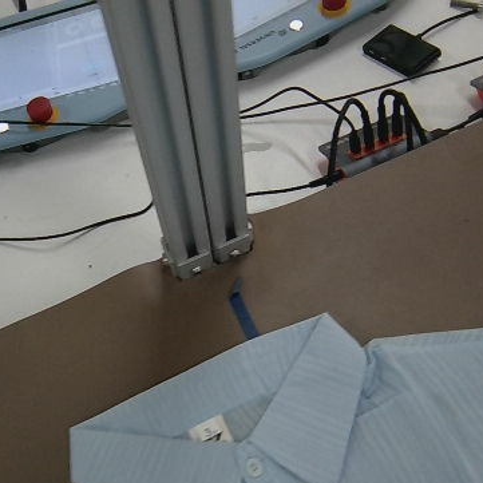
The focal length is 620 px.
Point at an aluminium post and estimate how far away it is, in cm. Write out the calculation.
Location: (186, 135)
Edges: (137, 140), (238, 114)
Size in pixels = √((238 − 137)² + (140 − 114)²) = 104 px
True size ≈ 6.2 cm
Depth = focal length × true size ÷ size in pixels = 620 × 6.2 ÷ 104 = 37.0 cm
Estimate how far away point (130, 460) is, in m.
0.426
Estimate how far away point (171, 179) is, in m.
0.395
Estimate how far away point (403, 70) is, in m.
0.682
